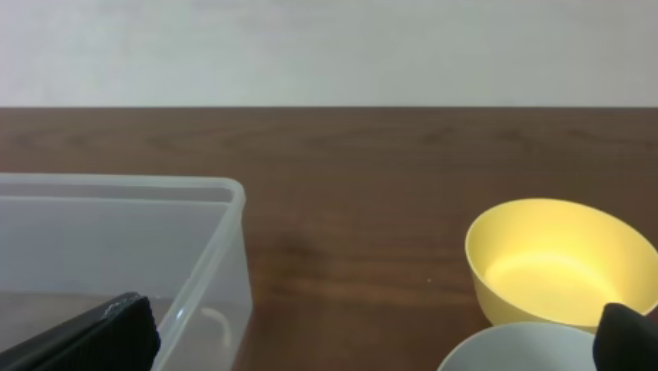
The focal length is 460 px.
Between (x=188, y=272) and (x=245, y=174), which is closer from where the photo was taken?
(x=188, y=272)

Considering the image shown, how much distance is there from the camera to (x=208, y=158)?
53.0 centimetres

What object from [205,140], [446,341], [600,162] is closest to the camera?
[446,341]

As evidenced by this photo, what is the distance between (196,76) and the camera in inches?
23.91

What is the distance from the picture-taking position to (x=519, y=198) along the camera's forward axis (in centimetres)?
41.1

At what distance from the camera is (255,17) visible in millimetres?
549

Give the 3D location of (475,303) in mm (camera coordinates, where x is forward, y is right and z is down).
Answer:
(317, 102, 82)

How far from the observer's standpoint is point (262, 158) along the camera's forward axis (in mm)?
519

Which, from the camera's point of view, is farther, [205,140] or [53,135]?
[53,135]

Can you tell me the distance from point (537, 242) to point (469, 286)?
0.205ft

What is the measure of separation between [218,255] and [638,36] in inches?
19.99

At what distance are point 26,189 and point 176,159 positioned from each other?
0.211 meters

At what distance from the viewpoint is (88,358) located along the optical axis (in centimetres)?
8.0

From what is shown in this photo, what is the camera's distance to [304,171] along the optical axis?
19.18 inches

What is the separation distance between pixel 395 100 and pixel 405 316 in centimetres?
31.9

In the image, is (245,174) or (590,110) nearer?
(245,174)

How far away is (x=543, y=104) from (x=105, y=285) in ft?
1.626

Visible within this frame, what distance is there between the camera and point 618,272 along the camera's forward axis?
11.68 inches

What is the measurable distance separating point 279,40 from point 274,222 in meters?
0.249

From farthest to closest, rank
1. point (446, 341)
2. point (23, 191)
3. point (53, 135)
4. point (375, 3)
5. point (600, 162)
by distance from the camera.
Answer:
point (53, 135), point (375, 3), point (600, 162), point (23, 191), point (446, 341)

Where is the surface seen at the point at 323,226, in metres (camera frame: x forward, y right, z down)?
(0.408, -0.004, 0.036)

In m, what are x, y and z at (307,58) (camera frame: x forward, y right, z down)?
(0.561, -0.025, -0.154)

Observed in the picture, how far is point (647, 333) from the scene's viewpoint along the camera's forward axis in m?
0.076
